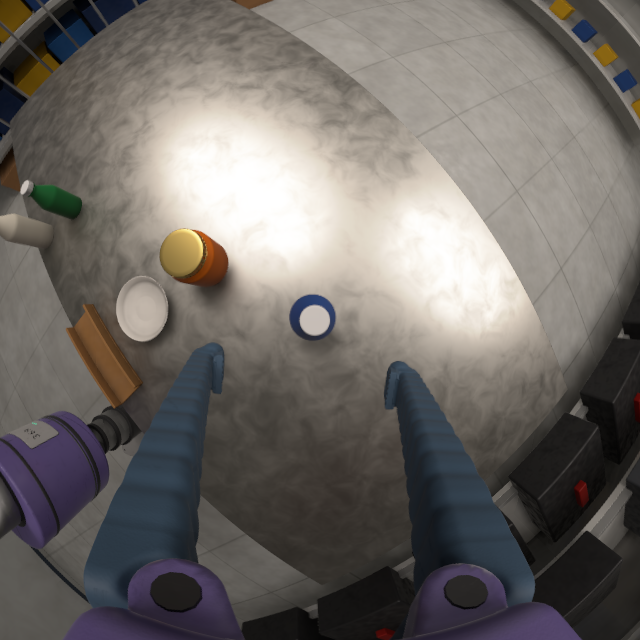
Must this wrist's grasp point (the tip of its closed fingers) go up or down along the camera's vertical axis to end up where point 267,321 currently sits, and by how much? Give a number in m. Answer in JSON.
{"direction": "up", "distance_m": 0.055}

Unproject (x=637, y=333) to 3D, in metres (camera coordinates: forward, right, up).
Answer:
(0.981, 1.970, -0.084)

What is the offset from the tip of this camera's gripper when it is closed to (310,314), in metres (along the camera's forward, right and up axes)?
(0.019, 0.005, 0.064)

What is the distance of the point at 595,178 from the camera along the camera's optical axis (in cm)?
140.9

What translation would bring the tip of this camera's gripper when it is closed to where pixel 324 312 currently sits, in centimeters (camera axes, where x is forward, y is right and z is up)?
(1.9, 2.1, 6.6)

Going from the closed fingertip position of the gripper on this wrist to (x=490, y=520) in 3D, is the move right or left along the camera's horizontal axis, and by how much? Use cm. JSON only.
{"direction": "right", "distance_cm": 6.4}

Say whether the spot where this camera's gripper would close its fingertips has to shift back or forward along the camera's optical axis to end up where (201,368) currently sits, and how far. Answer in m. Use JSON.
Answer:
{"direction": "back", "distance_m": 0.094}

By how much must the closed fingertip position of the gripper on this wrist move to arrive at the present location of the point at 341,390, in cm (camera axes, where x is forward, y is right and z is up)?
(24.8, 5.7, -7.9)

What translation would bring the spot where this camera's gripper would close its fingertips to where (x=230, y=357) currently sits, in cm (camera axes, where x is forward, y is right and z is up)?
(23.4, -15.7, -1.4)

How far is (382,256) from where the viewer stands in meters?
0.538

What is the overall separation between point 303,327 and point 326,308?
6.2 centimetres

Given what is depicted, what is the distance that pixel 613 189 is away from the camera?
4.684 feet

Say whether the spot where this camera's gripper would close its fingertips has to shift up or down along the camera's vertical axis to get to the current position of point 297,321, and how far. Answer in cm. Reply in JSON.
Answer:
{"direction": "up", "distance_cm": 5.6}

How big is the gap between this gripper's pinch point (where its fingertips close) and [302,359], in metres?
0.243

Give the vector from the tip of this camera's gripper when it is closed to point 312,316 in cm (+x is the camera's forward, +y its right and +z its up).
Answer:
(1.9, 0.7, 6.2)

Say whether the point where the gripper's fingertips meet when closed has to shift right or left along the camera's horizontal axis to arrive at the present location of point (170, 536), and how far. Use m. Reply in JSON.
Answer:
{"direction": "left", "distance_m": 0.019}

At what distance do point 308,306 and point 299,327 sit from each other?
0.044m

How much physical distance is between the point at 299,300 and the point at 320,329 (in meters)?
0.085

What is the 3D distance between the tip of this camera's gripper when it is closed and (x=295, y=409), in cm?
27.4

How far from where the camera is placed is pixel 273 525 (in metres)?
0.553
